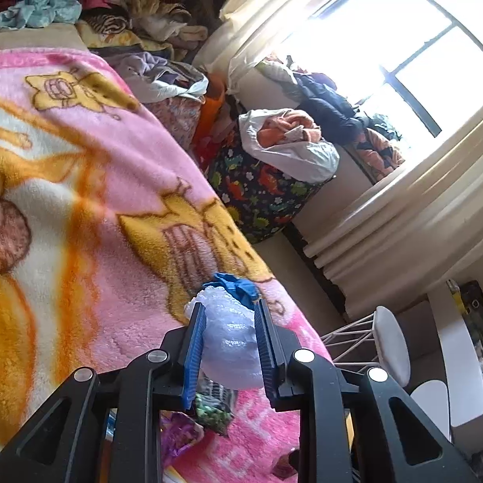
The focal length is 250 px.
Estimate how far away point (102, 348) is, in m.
0.152
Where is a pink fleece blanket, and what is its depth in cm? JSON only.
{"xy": [65, 230], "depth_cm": 17.6}
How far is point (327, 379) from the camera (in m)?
0.064
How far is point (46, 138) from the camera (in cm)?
21.4
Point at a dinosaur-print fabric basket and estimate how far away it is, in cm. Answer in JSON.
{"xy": [261, 198], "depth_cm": 106.0}
